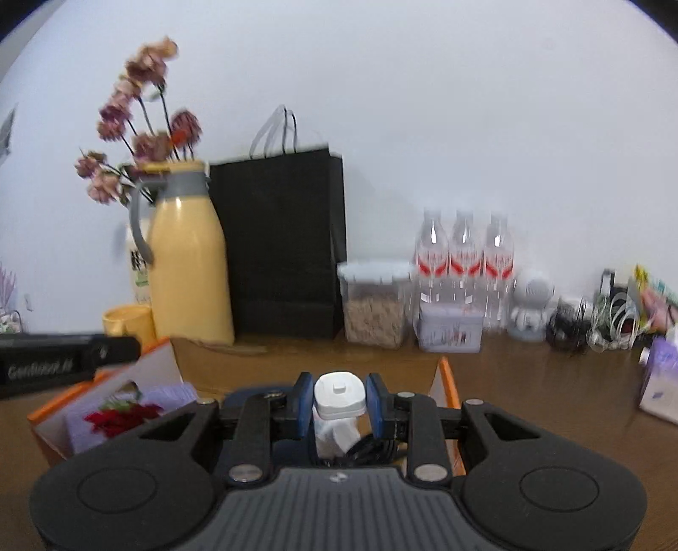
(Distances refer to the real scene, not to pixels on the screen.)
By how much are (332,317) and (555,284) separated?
458 millimetres

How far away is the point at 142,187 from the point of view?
0.37 m

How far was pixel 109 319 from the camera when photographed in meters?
0.44

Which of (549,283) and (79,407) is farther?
(549,283)

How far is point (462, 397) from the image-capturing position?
35.2 centimetres

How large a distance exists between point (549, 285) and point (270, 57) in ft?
2.45

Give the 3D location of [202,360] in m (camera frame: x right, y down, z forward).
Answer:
(-0.169, 0.067, 0.357)

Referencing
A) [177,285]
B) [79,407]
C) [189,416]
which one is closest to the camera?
[189,416]

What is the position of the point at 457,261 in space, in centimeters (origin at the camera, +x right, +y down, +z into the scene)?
(20.8, -7.8, 53.0)

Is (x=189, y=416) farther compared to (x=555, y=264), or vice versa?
(x=555, y=264)

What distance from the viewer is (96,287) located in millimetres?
810

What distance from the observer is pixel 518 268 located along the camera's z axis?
1.790 ft

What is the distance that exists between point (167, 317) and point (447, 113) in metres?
0.62

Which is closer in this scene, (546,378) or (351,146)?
(546,378)

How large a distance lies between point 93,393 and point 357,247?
20.15 inches

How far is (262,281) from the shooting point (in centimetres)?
55.2

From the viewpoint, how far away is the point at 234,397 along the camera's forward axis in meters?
0.21

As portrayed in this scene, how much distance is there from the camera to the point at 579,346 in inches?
17.68

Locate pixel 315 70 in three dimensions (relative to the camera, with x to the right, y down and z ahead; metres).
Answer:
(-0.052, -0.491, 0.521)

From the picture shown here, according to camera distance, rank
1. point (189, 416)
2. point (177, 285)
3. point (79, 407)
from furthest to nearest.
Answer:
point (177, 285), point (79, 407), point (189, 416)

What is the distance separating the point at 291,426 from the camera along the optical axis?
0.296 feet

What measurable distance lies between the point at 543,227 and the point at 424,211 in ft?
0.82

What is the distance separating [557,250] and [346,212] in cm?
43.9
